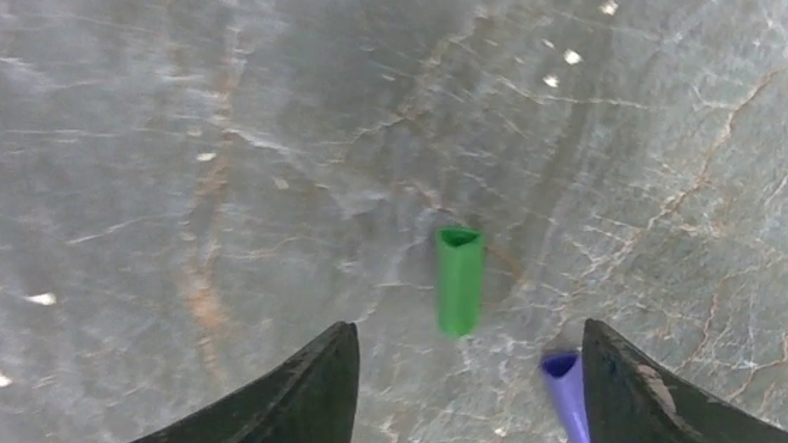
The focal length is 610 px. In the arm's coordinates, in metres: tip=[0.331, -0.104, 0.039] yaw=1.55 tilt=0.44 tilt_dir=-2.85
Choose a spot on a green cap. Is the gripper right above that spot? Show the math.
Green cap: at (460, 241)
Going straight down, the gripper lands at: (482, 284)
Error right in the picture: about -0.005 m
Error up in the picture: about 0.013 m
Picture right, in the arm's axes = (cos(yaw), sin(yaw)) = (cos(1.55), sin(1.55)) = (0.021, 1.000)
Picture up, in the arm's axes = (-sin(yaw), cos(yaw)) = (-1.000, 0.021)
Move = error right * picture right + error up * picture up = -0.005 * (0.021, 1.000) + 0.013 * (-1.000, 0.021) = (-0.013, -0.005) m
New position = tip + move = (0.331, -0.104) + (-0.013, -0.005) = (0.318, -0.109) m
Distance to move = sqrt((-0.013)^2 + (-0.005)^2) = 0.014 m
Lined up (within 0.02 m)? 0.014 < 0.02, so yes
